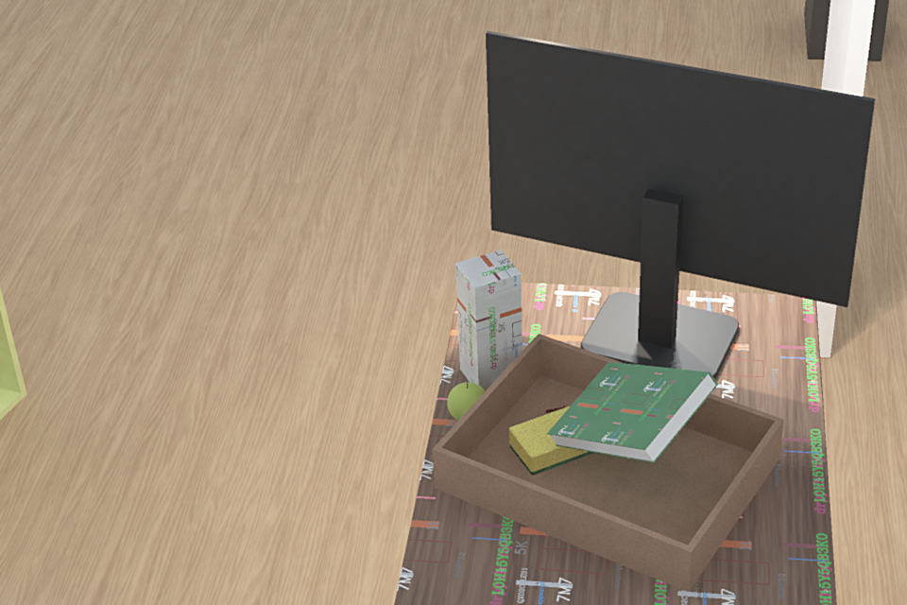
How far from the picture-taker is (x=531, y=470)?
2.432 metres

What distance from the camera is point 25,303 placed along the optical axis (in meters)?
4.278

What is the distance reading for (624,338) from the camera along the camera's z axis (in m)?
2.667

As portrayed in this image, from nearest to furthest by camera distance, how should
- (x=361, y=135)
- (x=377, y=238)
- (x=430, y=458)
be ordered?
(x=430, y=458)
(x=377, y=238)
(x=361, y=135)

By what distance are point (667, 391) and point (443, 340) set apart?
5.924 feet

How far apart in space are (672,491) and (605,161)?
49.8 centimetres

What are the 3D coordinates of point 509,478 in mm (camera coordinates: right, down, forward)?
(77, 242, 2330)

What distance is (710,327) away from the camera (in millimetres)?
2681

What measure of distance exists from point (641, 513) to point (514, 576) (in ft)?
0.690

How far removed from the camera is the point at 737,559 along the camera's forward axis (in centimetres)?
229.7

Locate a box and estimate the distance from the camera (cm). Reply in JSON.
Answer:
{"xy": [488, 316], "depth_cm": 250.7}

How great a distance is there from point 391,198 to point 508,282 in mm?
2139

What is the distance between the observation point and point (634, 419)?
2314 millimetres

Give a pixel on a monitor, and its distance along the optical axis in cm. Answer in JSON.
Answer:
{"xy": [675, 184], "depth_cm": 249.3}

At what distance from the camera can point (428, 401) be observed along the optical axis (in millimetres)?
3921

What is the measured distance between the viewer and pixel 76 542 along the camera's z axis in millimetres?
3600

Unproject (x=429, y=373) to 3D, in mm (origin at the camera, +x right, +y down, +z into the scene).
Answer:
(-57, 168, 3999)

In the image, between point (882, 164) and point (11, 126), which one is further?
point (11, 126)

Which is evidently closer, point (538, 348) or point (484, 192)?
point (538, 348)
